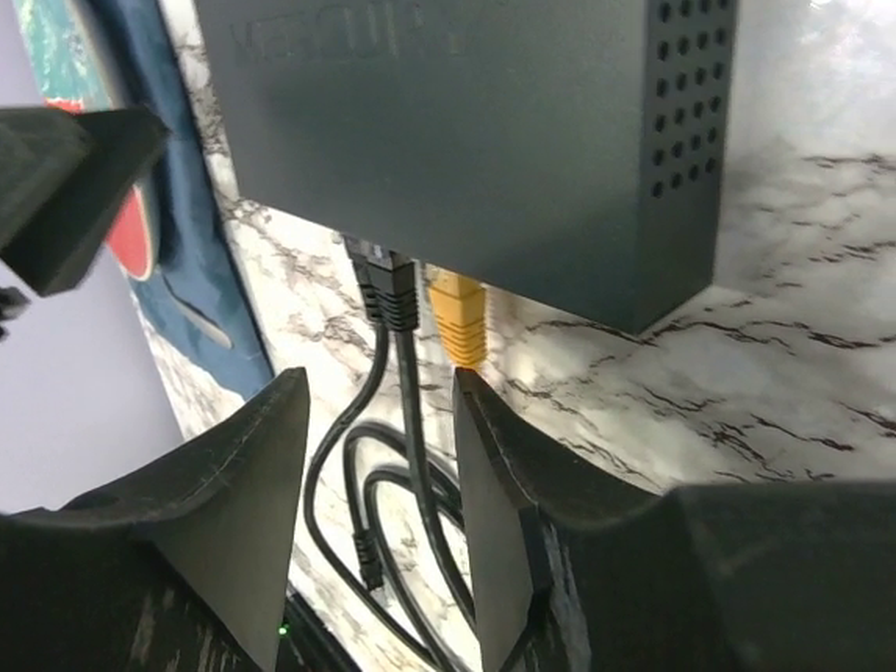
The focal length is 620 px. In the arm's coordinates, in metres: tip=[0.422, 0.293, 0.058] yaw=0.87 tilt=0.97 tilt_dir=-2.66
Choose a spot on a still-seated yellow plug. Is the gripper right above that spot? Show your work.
Still-seated yellow plug: pixel (457, 296)
Going straight down, the gripper lands at: (452, 346)
Offset right in the image ≈ 0.001 m
Offset up in the image ≈ 0.017 m
Image right, in the arm's axes = (cos(yaw), sin(yaw)) = (cos(0.87), sin(0.87)) = (0.645, 0.764)
Image up, in the arm's axes = (-sin(yaw), cos(yaw)) = (-0.764, 0.645)
Move = offset right × image right + offset up × image up = 0.001 × (0.645, 0.764) + 0.017 × (-0.764, 0.645) = (-0.012, 0.012) m
New position = tip + move = (0.422, 0.293) + (-0.012, 0.012) = (0.410, 0.305) m
Distance to move = √((-0.012)² + 0.012²) = 0.017 m
Lined up (within 0.02 m)? 0.017 < 0.02, so yes
